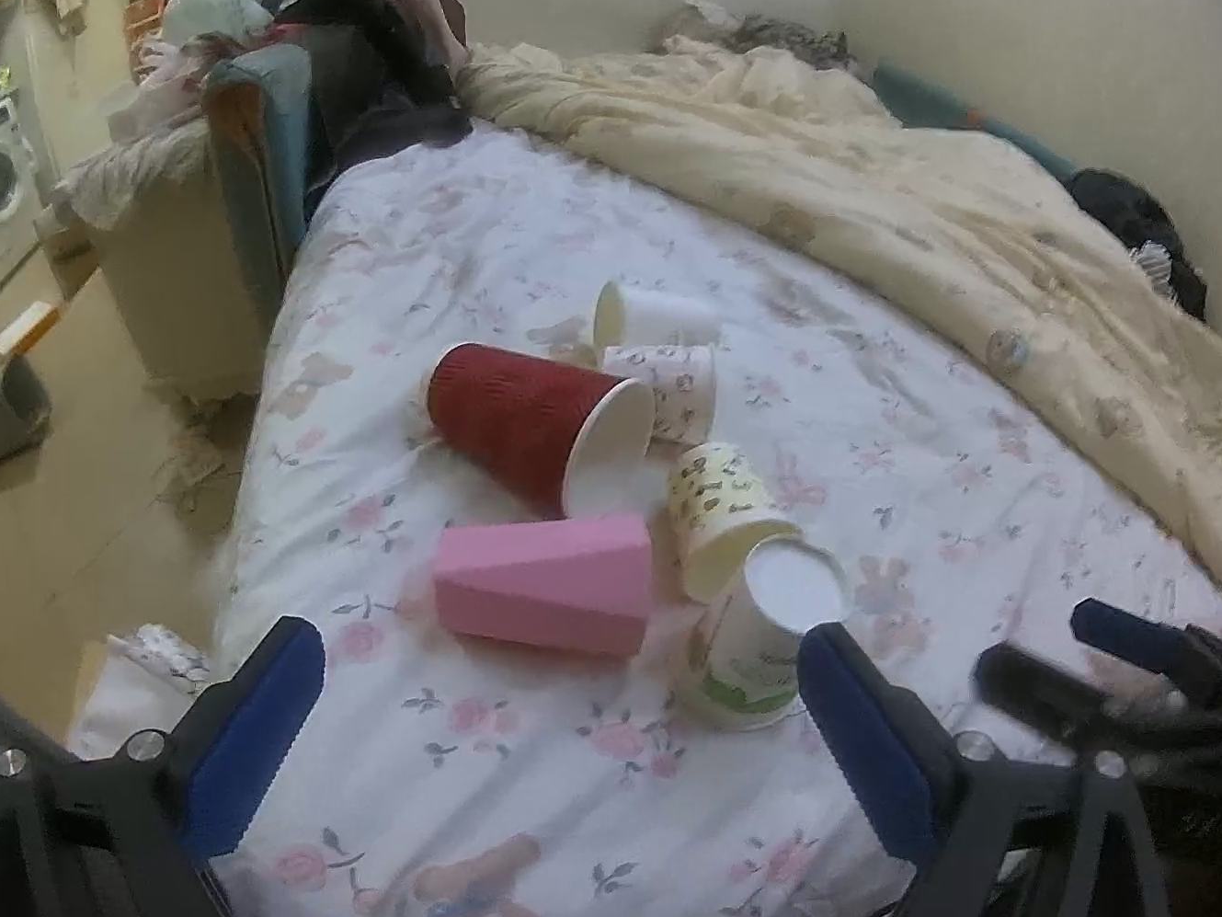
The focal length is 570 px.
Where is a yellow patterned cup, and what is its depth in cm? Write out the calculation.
Pixel: (721, 506)
Endpoints: (676, 542), (762, 481)
Apparent size = sqrt((762 - 676)^2 + (542 - 481)^2) = 105 px
Real size: about 5.5 cm
Depth = focal length * real size / apparent size = 570 * 5.5 / 105 = 29.9 cm
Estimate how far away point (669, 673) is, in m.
0.266
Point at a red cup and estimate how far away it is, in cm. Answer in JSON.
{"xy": [563, 435], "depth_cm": 27.9}
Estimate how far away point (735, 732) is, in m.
0.244
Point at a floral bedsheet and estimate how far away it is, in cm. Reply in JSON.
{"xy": [486, 830], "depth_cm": 19.7}
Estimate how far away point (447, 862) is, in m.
0.182
